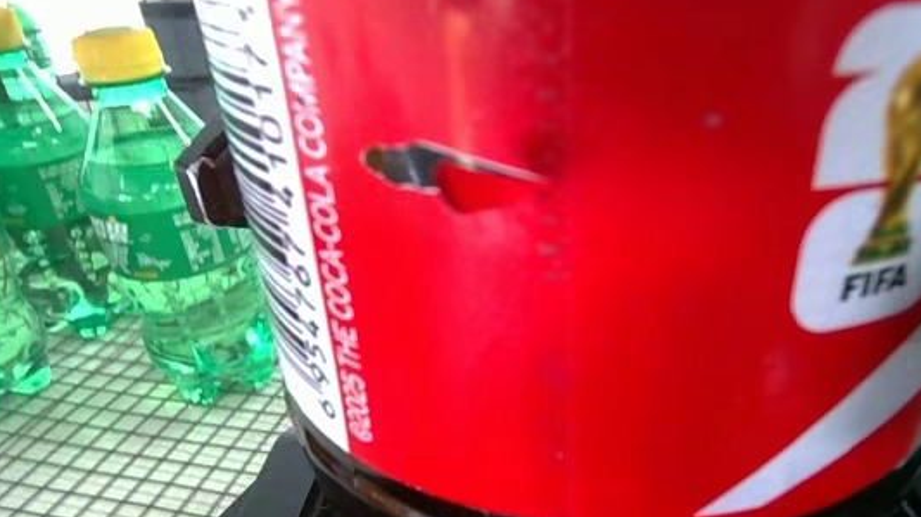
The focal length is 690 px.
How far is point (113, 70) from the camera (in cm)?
25.0
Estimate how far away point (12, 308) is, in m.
0.32
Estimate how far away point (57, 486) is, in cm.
28.3
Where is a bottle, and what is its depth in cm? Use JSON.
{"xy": [187, 275], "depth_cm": 28.2}
